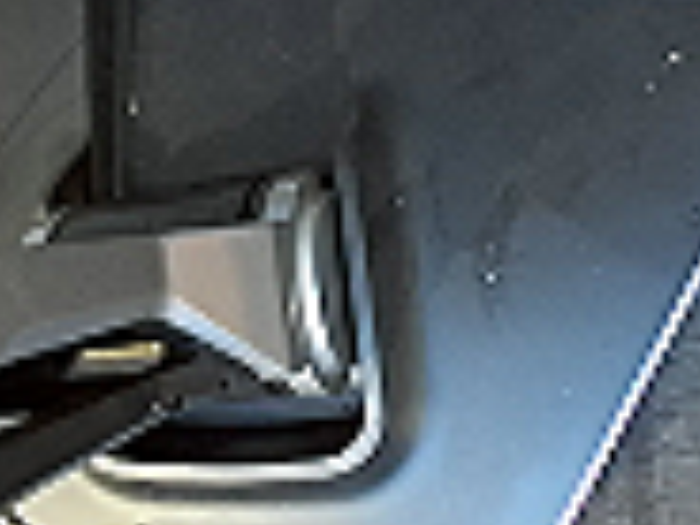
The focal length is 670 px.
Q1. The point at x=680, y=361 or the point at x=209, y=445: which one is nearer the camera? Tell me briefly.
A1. The point at x=209, y=445 is closer.

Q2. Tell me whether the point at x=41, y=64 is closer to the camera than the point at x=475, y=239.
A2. No

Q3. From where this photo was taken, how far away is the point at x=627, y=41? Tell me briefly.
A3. Somewhere near 37.5 centimetres.

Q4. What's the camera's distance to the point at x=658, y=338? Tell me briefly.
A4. The point at x=658, y=338 sits about 36.5 centimetres away.

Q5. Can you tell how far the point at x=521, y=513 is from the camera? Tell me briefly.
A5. Roughly 38.1 centimetres.

